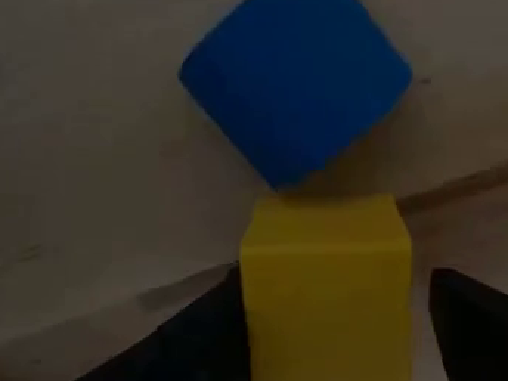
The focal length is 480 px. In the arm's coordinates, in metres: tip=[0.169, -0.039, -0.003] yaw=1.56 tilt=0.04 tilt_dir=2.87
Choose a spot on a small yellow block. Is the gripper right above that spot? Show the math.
Small yellow block: at (324, 288)
Going straight down, the gripper lands at: (349, 287)
Error right in the picture ≈ -0.007 m
Error up in the picture ≈ 0.015 m
Picture right, in the arm's axes = (cos(yaw), sin(yaw)) = (cos(1.56), sin(1.56)) = (0.011, 1.000)
Picture up, in the arm's axes = (-sin(yaw), cos(yaw)) = (-1.000, 0.011)
Move = error right × picture right + error up × picture up = -0.007 × (0.011, 1.000) + 0.015 × (-1.000, 0.011) = (-0.015, -0.007) m
Goal = tip + move = (0.169, -0.039) + (-0.015, -0.007) = (0.154, -0.046) m
Distance to move = √((-0.015)² + (-0.007)²) = 0.017 m
Lined up (within 0.02 m)? 0.017 < 0.02, so yes
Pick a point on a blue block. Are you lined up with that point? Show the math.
Blue block: at (294, 65)
Going straight down, the gripper lands at: (349, 287)
Error right in the picture ≈ -0.012 m
Error up in the picture ≈ 0.050 m
Picture right, in the arm's axes = (cos(yaw), sin(yaw)) = (cos(1.56), sin(1.56)) = (0.011, 1.000)
Picture up, in the arm's axes = (-sin(yaw), cos(yaw)) = (-1.000, 0.011)
Move = error right × picture right + error up × picture up = -0.012 × (0.011, 1.000) + 0.050 × (-1.000, 0.011) = (-0.050, -0.011) m
Goal = tip + move = (0.169, -0.039) + (-0.050, -0.011) = (0.119, -0.050) m
Distance to move = √((-0.050)² + (-0.011)²) = 0.051 m
Lined up (within 0.02 m)? 0.051 ≥ 0.02, so no
